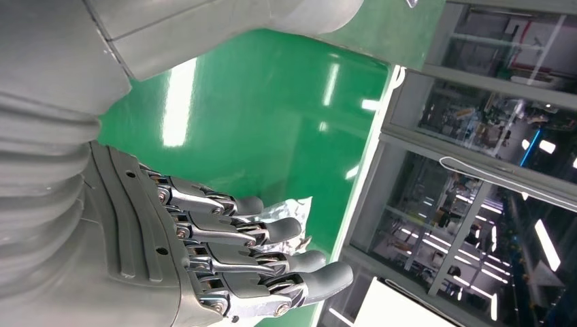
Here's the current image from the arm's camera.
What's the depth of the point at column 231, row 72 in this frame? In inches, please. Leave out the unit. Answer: 11.0
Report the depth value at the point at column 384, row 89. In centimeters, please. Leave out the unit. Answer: 69.4
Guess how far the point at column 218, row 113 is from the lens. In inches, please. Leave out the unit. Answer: 11.2
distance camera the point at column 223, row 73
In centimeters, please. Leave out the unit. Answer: 27.1
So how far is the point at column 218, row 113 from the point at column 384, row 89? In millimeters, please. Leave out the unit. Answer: 521
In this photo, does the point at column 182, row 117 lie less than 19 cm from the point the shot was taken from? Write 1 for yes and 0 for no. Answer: 0
